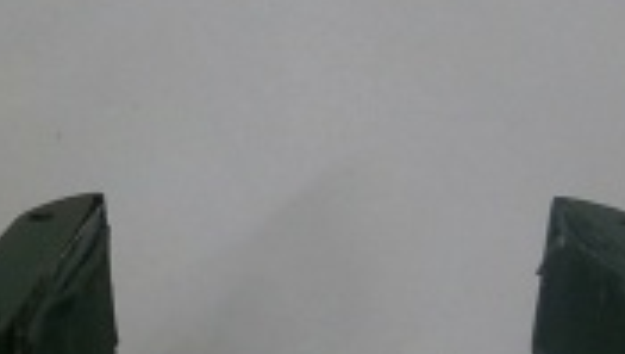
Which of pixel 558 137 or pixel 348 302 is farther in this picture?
pixel 558 137

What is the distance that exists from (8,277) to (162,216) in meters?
0.074

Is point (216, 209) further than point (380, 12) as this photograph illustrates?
No

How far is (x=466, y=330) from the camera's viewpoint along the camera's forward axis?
155 millimetres

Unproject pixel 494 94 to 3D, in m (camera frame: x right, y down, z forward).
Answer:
(0.042, -0.018, 0.183)

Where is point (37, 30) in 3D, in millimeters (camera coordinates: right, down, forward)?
(-59, -31, 168)

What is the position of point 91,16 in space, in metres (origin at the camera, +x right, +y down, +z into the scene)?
(-0.048, -0.035, 0.172)

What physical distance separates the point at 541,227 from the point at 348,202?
0.043m

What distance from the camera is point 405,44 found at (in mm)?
185

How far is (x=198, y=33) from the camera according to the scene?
17.5 cm

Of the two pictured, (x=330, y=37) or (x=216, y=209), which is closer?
(x=216, y=209)

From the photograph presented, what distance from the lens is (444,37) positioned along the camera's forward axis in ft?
0.615

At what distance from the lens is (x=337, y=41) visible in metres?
0.181

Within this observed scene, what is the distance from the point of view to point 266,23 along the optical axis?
0.591 feet

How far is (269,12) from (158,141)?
42 mm

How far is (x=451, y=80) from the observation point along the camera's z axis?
0.182 m

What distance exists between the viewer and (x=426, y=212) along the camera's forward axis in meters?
0.166

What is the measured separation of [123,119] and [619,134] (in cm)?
11.3

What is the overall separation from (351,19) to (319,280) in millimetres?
65

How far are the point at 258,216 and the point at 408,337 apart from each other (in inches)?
1.52

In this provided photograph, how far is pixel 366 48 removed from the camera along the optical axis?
0.597ft
